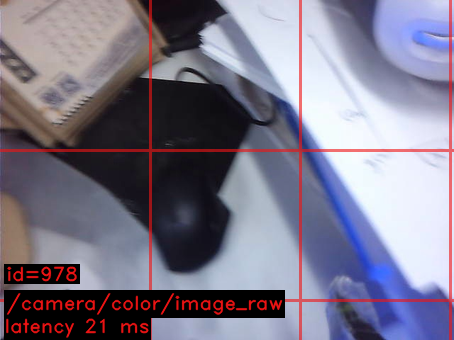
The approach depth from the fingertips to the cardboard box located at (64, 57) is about 27.1 cm.
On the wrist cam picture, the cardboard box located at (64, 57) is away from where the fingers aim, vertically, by 0.7 cm up.
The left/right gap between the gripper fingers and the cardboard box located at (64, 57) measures 16.4 cm to the left.
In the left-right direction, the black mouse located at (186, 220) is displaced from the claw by 2.3 cm to the left.
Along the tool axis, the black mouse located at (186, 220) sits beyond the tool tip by 10.4 cm.
